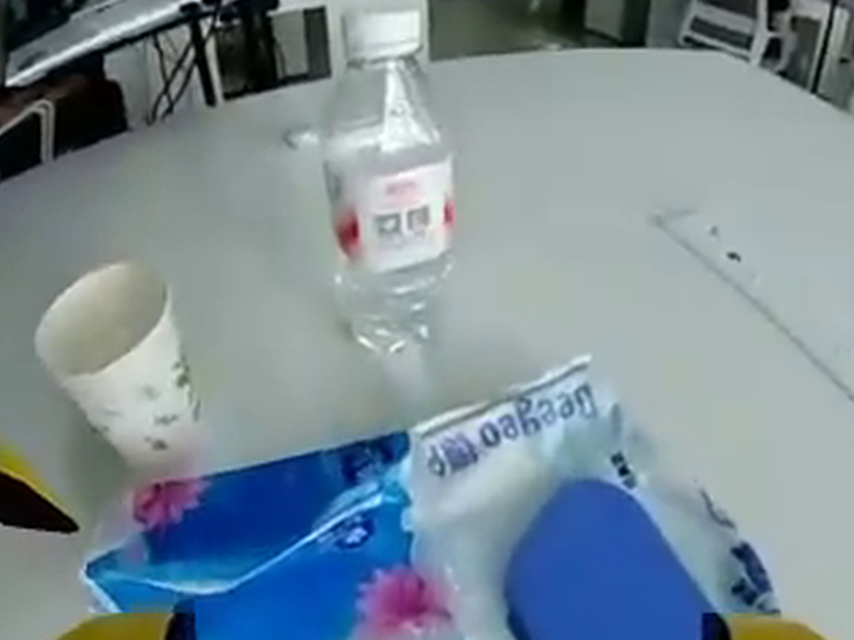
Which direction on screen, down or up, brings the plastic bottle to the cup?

down

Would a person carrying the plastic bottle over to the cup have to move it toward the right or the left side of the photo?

left

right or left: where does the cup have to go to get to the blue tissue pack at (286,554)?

right

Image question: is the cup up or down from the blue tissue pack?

up

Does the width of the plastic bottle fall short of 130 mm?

Yes.

